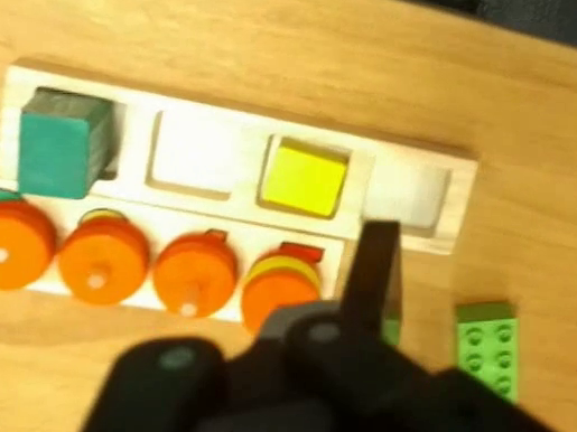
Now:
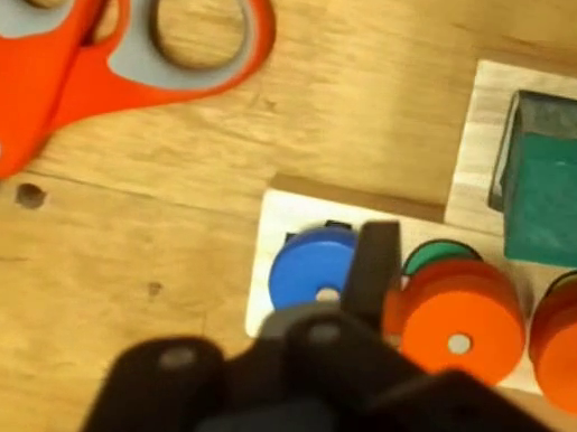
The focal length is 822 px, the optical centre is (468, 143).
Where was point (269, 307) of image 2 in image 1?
out of view
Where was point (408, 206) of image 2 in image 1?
out of view
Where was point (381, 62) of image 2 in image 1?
out of view
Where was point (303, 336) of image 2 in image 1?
on the gripper
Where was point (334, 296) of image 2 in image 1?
out of view
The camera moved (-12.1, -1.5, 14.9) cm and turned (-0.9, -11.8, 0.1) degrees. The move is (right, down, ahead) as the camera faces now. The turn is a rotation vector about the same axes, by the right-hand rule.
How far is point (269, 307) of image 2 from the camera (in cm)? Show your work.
In image 1: out of view, so can't triangulate
Depth ≈ 25.5 cm
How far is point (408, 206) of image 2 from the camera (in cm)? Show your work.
In image 1: out of view, so can't triangulate
Depth ≈ 25.1 cm
